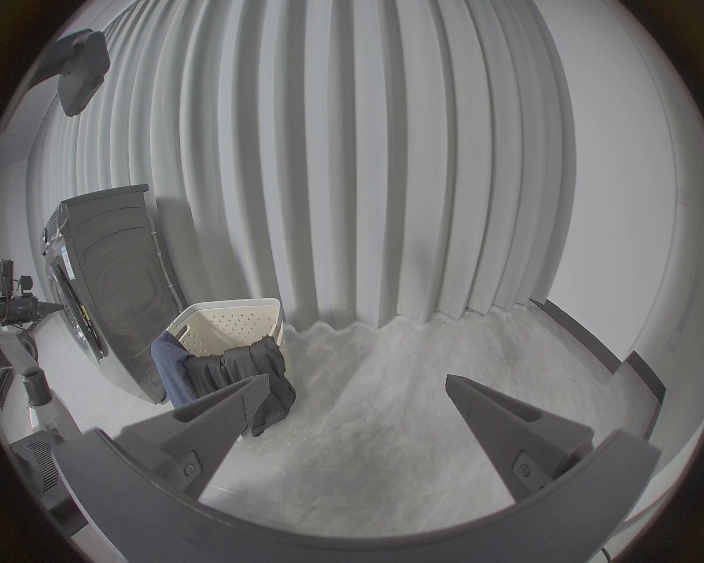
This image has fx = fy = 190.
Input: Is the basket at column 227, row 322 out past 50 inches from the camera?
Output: No
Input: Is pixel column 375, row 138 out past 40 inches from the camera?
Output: No
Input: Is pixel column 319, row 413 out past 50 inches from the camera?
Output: No
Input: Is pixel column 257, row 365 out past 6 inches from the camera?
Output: Yes
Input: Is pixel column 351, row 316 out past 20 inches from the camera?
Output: Yes
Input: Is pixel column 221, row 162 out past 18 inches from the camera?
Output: Yes
